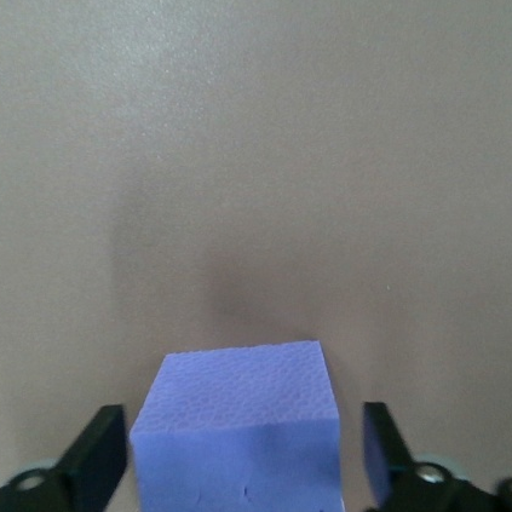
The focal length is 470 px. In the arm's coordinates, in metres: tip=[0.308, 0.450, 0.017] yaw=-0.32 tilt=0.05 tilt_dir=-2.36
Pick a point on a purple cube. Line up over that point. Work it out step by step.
Purple cube: at (240, 444)
Where the gripper would land: (244, 416)
Gap right in the image ≈ 0.002 m
Gap up in the image ≈ 0.013 m (measured parallel to the ground, though from here the point appears below the landing spot)
Image right, in the arm's axes = (cos(yaw), sin(yaw)) = (cos(-0.32), sin(-0.32)) = (0.949, -0.315)
Image up, in the arm's axes = (-sin(yaw), cos(yaw)) = (0.315, 0.949)
Move = gap right × image right + gap up × image up = 0.002 × (0.949, -0.315) + 0.013 × (0.315, 0.949) = (0.006, 0.012) m
Target = tip + move = (0.308, 0.450) + (0.006, 0.012) = (0.314, 0.462) m
Distance to move = √(0.006² + 0.012²) = 0.013 m
Lined up to begin with (within 0.02 m)? 0.013 < 0.02, so yes
